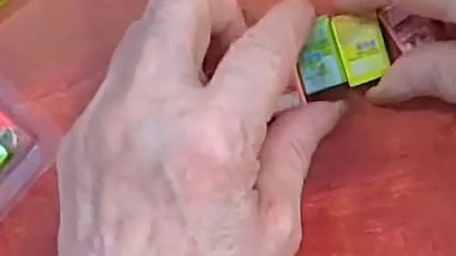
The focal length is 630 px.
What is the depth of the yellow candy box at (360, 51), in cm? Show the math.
Edges: (349, 14), (370, 84)
Physical size ≈ 2.6 cm
Size in pixels = √((370 − 349)² + (84 − 14)²) = 73 px
Distance from the camera = focal length × physical size / size in pixels = 630 × 2.6 / 73 = 22.4 cm
